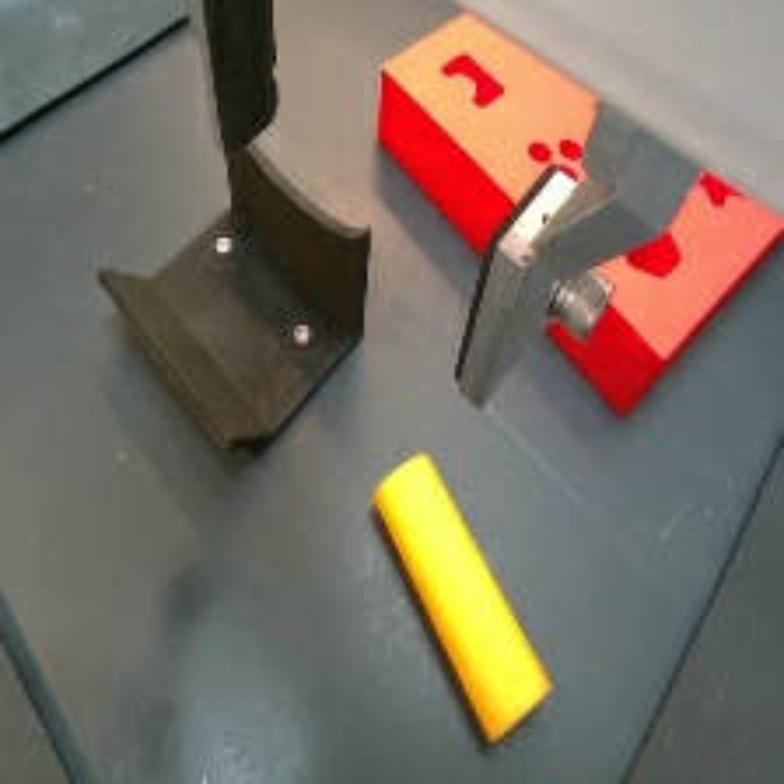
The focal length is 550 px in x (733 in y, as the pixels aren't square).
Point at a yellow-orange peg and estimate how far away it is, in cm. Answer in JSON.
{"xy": [491, 659], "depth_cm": 24.2}
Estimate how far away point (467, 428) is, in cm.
31.7
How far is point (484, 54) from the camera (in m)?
0.388
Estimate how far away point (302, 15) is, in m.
0.493
